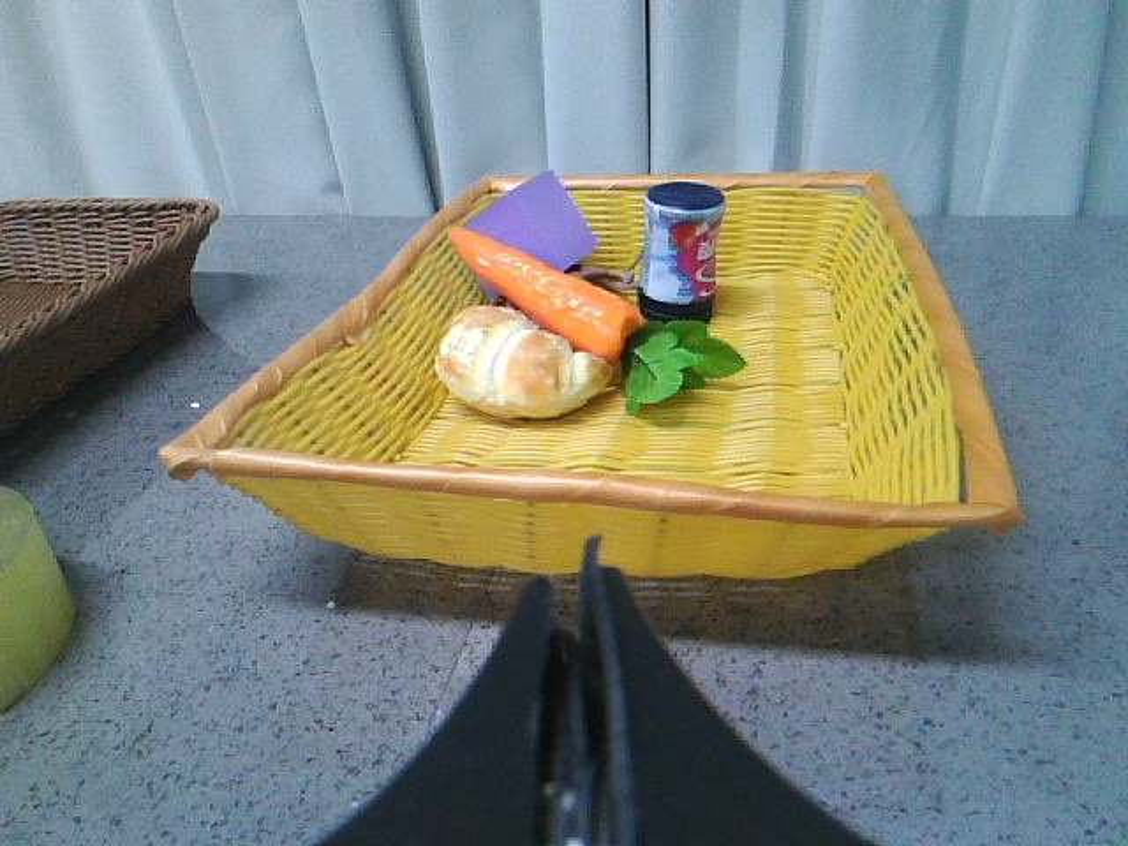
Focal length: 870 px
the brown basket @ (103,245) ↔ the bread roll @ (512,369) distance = 401 millimetres
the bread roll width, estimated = 50 millimetres
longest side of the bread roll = 78 millimetres
